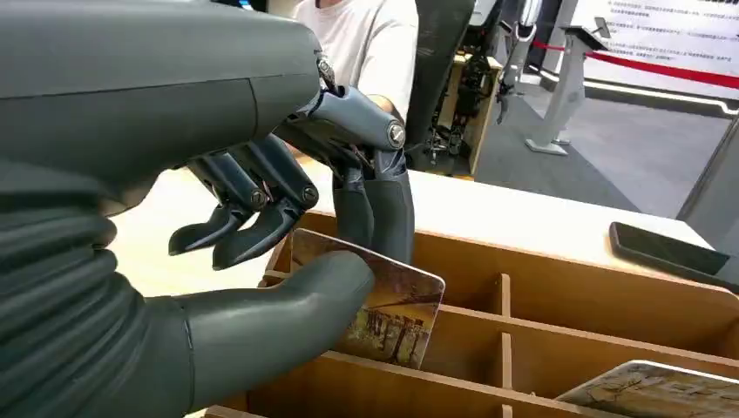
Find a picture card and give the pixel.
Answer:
(394, 306)

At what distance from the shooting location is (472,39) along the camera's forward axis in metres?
1.645

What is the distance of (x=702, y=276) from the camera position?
0.355 m

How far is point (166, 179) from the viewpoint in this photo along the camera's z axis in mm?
453

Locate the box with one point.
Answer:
(566, 300)
